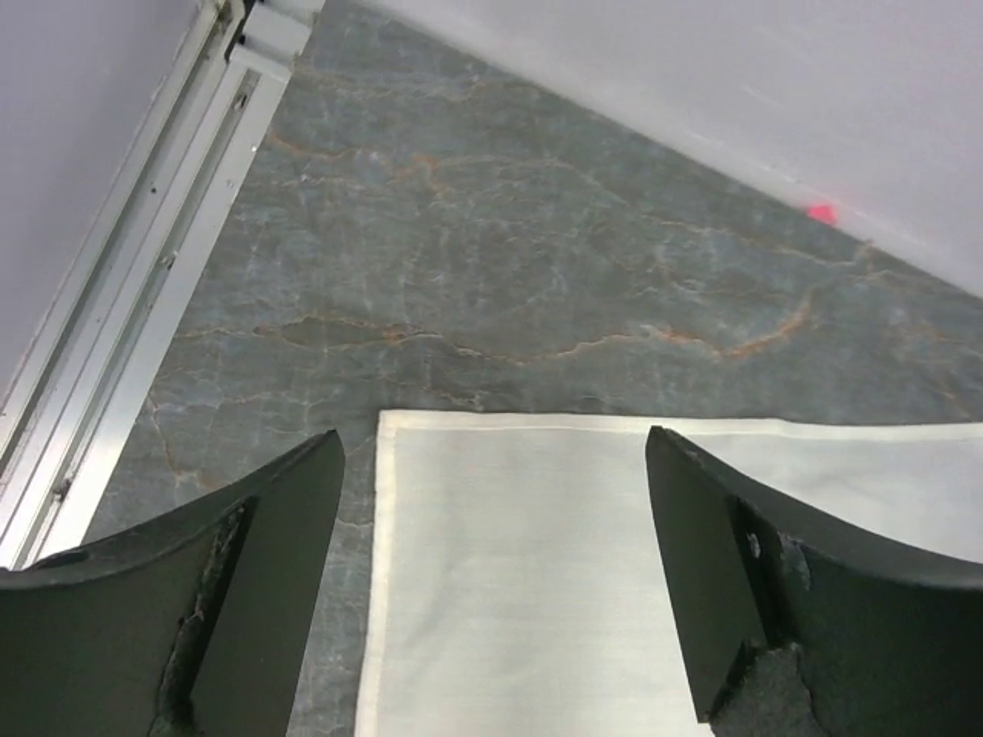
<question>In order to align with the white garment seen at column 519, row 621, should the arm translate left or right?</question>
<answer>right</answer>
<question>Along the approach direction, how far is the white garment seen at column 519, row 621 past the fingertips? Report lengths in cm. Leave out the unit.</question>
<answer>2.1</answer>
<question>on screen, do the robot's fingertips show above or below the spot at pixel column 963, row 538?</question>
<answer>above</answer>
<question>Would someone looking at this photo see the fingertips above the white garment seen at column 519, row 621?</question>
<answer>yes</answer>
